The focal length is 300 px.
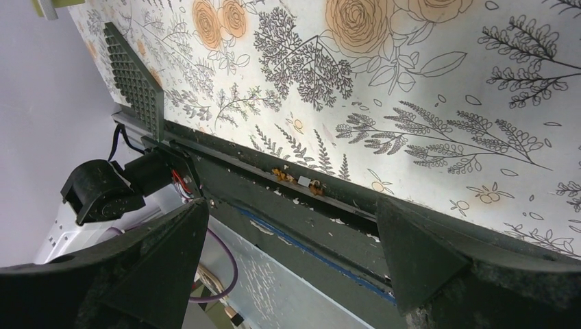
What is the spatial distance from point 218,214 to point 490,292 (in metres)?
0.43

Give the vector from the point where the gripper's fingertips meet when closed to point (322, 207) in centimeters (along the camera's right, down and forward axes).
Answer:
(2.6, 1.6, 11.1)

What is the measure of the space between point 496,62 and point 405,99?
42 mm

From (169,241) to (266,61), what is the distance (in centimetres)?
15.2

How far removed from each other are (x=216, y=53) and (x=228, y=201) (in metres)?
0.21

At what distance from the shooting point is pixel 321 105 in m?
0.20

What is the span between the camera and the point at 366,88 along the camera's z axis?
6.45 inches

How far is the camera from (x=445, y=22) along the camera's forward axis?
0.12 meters

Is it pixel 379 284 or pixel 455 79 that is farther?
pixel 379 284

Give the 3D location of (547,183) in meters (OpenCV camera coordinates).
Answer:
(0.107, 0.006, 0.123)

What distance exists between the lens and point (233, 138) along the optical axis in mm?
305

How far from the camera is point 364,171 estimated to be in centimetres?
19.6

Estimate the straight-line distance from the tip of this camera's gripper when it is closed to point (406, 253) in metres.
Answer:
0.06

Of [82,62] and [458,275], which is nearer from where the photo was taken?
[458,275]

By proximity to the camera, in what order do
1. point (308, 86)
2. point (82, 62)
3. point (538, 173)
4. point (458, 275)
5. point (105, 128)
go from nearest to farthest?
point (458, 275) < point (538, 173) < point (308, 86) < point (82, 62) < point (105, 128)

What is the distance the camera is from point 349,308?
298 mm

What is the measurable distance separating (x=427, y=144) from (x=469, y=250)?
0.280 feet

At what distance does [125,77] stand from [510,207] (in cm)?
48.7

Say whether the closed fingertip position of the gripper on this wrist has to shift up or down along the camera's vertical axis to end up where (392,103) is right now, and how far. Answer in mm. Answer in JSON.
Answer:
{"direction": "up", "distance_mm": 52}

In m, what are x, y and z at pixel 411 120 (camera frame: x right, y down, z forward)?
(0.062, -0.024, 0.154)

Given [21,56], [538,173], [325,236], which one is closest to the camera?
[538,173]

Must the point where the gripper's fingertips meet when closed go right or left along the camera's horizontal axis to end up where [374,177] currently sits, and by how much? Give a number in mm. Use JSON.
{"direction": "right", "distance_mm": 54}

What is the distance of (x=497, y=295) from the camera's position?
0.198 ft

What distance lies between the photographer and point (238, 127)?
0.943ft

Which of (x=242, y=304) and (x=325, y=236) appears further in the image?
(x=242, y=304)

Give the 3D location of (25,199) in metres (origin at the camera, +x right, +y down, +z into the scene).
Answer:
(-0.570, 0.066, 0.624)

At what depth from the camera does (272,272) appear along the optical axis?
41.0cm
